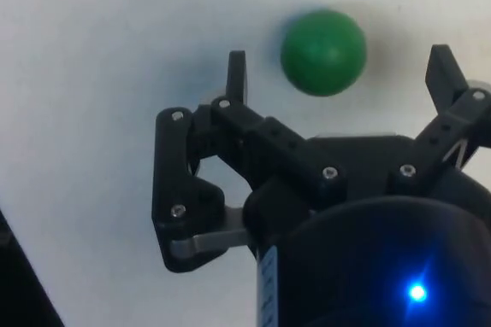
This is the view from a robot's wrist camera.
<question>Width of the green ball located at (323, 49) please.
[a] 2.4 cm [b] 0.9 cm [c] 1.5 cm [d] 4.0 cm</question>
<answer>[d]</answer>
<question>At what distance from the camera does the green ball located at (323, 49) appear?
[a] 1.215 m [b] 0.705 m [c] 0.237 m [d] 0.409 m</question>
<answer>[c]</answer>
